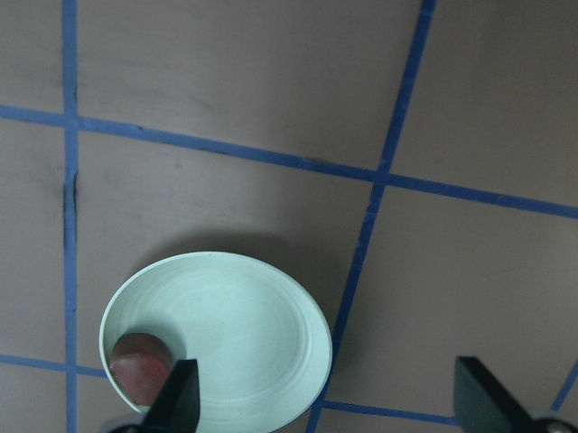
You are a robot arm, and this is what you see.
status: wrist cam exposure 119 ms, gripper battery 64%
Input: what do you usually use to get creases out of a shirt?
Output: an iron
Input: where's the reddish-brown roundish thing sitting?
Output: on the plate, near its left edge
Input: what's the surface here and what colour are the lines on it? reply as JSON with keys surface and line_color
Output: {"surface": "tiles", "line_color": "blue"}
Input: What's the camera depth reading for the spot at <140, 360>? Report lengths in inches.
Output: around 13.6in
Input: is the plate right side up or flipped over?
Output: The plate is right side up.
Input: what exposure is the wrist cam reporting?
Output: The wrist cam exposure is 119 ms.
